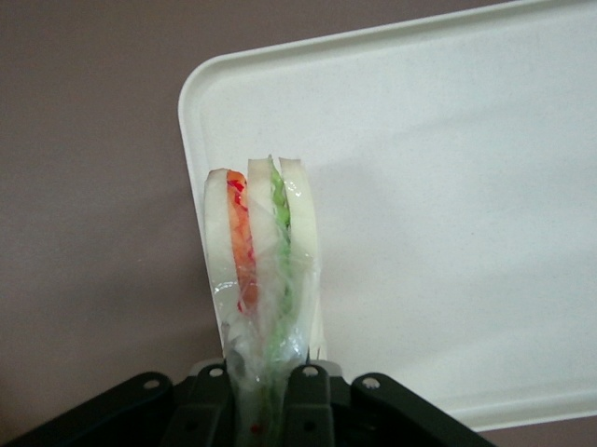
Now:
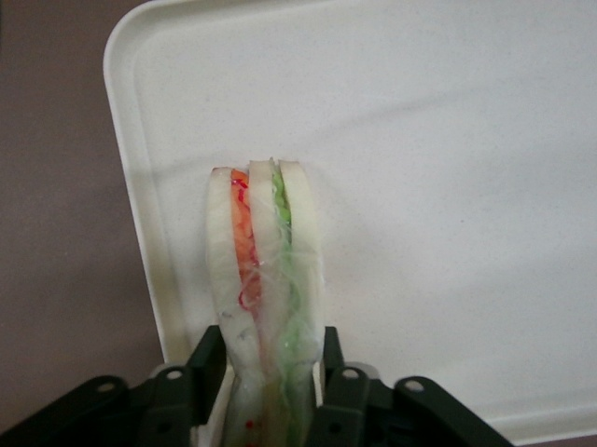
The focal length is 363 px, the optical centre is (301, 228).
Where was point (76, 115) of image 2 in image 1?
[152, 145]
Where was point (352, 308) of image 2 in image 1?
[379, 306]
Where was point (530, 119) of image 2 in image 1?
[529, 148]
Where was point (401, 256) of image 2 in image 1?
[421, 262]
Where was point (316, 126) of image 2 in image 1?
[350, 154]
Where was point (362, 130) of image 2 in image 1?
[388, 158]
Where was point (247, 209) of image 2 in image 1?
moved
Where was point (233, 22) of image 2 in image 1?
[282, 71]
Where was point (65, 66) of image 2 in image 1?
[144, 107]
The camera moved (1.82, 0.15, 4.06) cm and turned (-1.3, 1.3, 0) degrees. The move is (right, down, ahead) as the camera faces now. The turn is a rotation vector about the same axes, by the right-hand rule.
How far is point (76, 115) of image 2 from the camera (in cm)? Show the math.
Same point in image 1: (152, 145)
Lens distortion: small
With the camera's turn undone = (152, 145) rotated by (1.3, -1.3, 0) degrees = (141, 135)
Shift in x = 141 − 76 = 65 px
Pixels from centre = 141 − 301 = -160 px
Depth = (focal length × move right − pixels from centre × move ahead) ÷ shift = (363 × 1.82 − (-160) × 4.06) ÷ 65 = (660.66 − (-649.6)) ÷ 65 = 1310.26 ÷ 65 = 20.2 cm
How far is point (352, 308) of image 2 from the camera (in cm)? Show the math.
Same point in image 1: (379, 306)
Lens distortion: small
With the camera's turn undone = (379, 306) rotated by (1.3, -1.3, 0) degrees = (370, 297)
Shift in x = 370 − 352 = 18 px
Pixels from centre = 370 − 301 = 69 px
Depth = (focal length × move right − pixels from centre × move ahead) ÷ shift = (363 × 1.82 − 69 × 4.06) ÷ 18 = (660.66 − 280.14) ÷ 18 = 380.52 ÷ 18 = 21.1 cm
